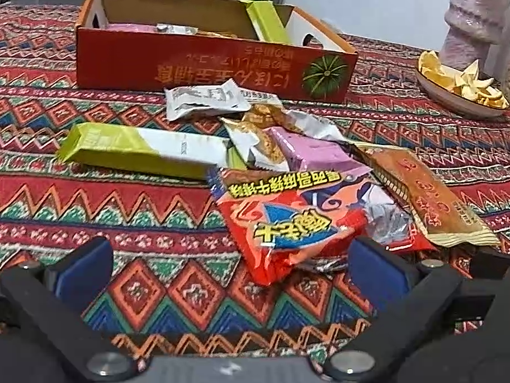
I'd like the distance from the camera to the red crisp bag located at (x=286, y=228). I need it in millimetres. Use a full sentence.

Relative to the camera, the red crisp bag located at (x=286, y=228) sits at a depth of 260 mm.

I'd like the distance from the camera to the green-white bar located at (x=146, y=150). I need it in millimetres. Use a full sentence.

Relative to the camera, the green-white bar located at (x=146, y=150) sits at a depth of 323 mm.

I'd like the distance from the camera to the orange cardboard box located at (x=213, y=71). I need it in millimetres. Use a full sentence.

Relative to the camera, the orange cardboard box located at (x=213, y=71) sits at a depth of 460 mm.

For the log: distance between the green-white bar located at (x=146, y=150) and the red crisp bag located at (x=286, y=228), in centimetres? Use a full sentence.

As the crow flies, the green-white bar located at (x=146, y=150) to the red crisp bag located at (x=286, y=228) is 12.8 cm.

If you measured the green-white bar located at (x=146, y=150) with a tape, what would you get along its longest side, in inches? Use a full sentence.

Measured along its longest side, the green-white bar located at (x=146, y=150) is about 5.2 in.

